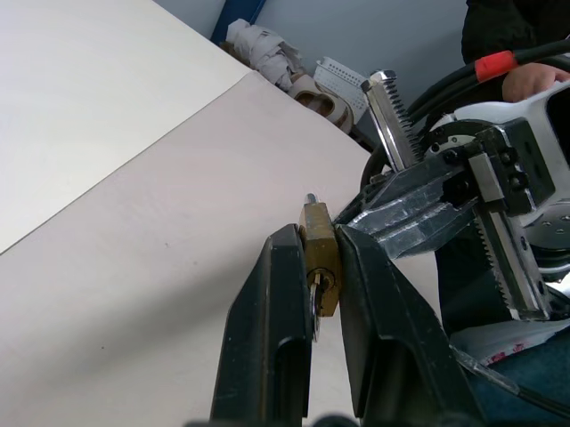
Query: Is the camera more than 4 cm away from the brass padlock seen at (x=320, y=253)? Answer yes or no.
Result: yes
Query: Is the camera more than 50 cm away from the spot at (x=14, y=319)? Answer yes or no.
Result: no
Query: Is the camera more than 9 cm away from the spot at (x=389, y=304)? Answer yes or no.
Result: no
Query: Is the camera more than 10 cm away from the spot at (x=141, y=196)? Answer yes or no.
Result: yes
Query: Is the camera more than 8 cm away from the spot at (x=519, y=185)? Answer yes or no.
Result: yes
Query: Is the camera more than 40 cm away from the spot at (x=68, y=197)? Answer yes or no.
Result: no
